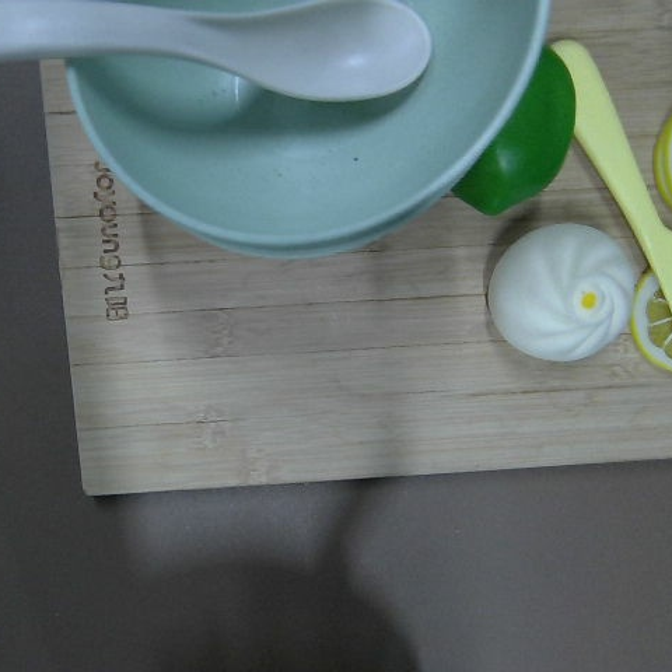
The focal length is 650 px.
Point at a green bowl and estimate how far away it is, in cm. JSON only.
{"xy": [268, 174], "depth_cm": 22.9}
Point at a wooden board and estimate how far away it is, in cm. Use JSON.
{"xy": [227, 370], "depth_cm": 30.0}
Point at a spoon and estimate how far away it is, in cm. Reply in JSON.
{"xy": [324, 49], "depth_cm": 21.7}
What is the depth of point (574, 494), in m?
0.32
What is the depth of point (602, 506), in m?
0.32
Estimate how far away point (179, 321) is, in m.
0.30
